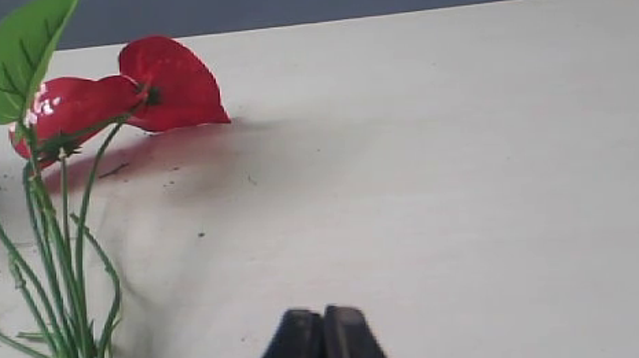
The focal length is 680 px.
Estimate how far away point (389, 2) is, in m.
0.97
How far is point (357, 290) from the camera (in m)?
0.37
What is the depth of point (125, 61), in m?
0.47
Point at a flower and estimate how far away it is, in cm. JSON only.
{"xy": [177, 88], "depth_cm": 48.8}
